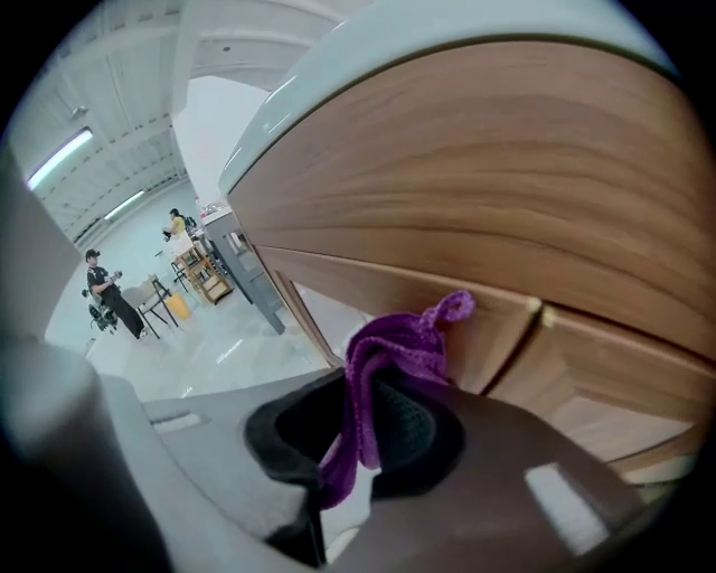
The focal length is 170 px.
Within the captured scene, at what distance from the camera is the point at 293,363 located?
2.805 ft

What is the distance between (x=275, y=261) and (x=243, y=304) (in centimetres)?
166.6

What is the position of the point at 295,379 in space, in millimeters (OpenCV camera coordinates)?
(-34, 52, 84)

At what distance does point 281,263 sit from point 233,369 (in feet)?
3.763

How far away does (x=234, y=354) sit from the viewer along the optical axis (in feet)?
3.267

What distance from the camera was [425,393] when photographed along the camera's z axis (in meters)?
0.071

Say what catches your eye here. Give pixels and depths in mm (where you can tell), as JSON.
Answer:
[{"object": "wood panel", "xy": [471, 213]}, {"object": "cloth", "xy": [385, 364], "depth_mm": 98}]

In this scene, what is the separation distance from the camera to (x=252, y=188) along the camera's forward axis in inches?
5.21

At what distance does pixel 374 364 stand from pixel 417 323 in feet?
0.119

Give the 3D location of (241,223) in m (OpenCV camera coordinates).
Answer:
(-0.170, -0.092, 0.212)

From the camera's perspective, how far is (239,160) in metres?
0.113

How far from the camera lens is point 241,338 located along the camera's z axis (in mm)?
1112

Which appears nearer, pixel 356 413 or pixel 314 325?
pixel 356 413

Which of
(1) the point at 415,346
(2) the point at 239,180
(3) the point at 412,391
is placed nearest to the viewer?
(3) the point at 412,391

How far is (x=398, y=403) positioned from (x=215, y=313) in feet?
7.011

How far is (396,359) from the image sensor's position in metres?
0.098

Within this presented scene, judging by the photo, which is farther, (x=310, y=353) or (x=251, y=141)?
(x=310, y=353)

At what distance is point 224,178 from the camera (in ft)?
0.517
